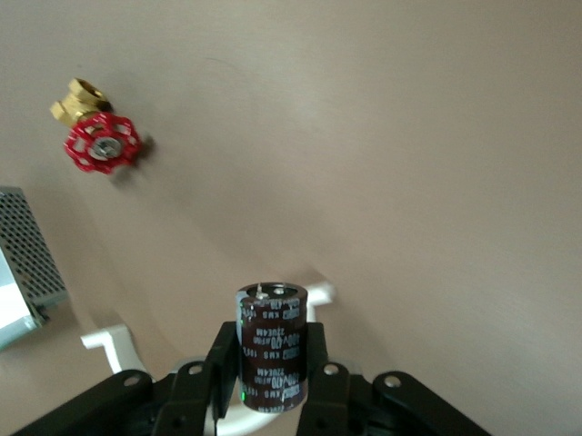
Query: Could you tell me how long the electrolytic capacitor located at (271,344) is in the real world in centimetres?
Result: 5.0 centimeters
Query: Give me the width of the electrolytic capacitor located at (271,344), please. Report lengths in centimetres.
Result: 2.6 centimeters
Query: How far back from the lens is the grey perforated metal box located at (28,263) in centimetres?
Result: 28.6 centimeters
Query: Compare the depth of the red-handled valve located at (103,145) and the electrolytic capacitor located at (271,344). Which is farther?
Result: the red-handled valve
